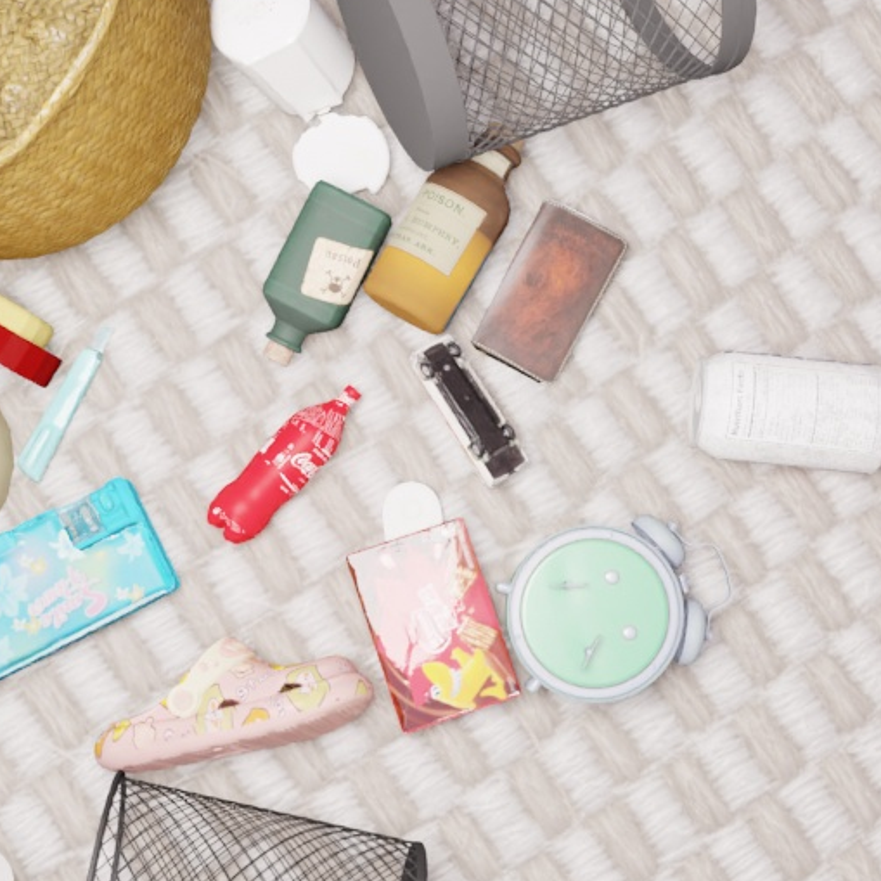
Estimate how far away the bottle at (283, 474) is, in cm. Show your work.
Edge pixels: (356, 389), (222, 535)
True span parallel to the image plane ~ 14.3 cm
Span in the image = sqrt((356 - 222)**2 + (535 - 389)**2) = 198 px
Focal length ~ 1590 px
Depth = focal length * true span / span in the image = 1590 * 14.3 / 198 = 114.8 cm
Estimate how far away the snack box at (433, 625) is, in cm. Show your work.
Edge pixels: (401, 536), (462, 715)
True span parallel to the image plane ~ 13.5 cm
Span in the image = sqrt((462 - 401)**2 + (715 - 536)**2) = 189 px
Depth = focal length * true span / span in the image = 1590 * 13.5 / 189 = 113.6 cm
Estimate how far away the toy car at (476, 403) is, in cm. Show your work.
Edge pixels: (428, 346), (513, 474)
True span parallel to the image plane ~ 11.1 cm
Span in the image = sqrt((513 - 428)**2 + (474 - 346)**2) = 154 px
Depth = focal length * true span / span in the image = 1590 * 11.1 / 154 = 114.6 cm
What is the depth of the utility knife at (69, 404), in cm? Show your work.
Edge pixels: (108, 327), (25, 477)
True span parallel to the image plane ~ 12.5 cm
Span in the image = sqrt((108 - 25)**2 + (477 - 327)**2) = 171 px
Depth = focal length * true span / span in the image = 1590 * 12.5 / 171 = 116.2 cm
